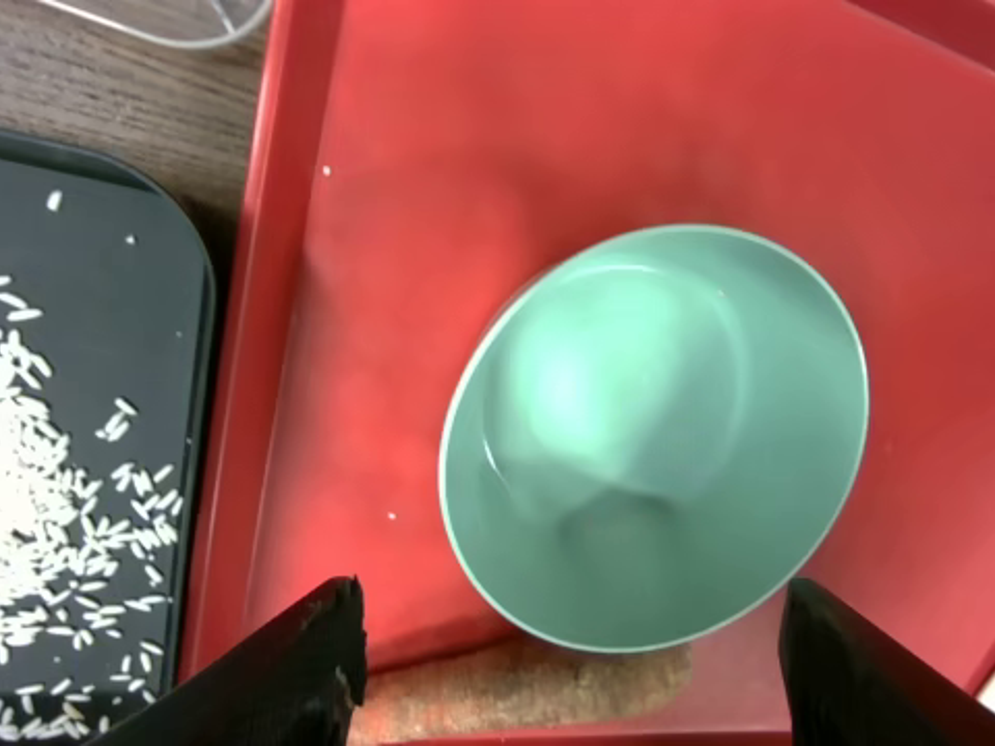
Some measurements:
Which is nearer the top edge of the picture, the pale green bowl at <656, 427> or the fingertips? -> the pale green bowl at <656, 427>
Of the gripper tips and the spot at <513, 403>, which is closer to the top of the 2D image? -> the spot at <513, 403>
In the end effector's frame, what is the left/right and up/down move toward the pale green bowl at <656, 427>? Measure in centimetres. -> 2.6 to the right and 4.1 down
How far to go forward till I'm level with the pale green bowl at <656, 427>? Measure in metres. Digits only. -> 0.121
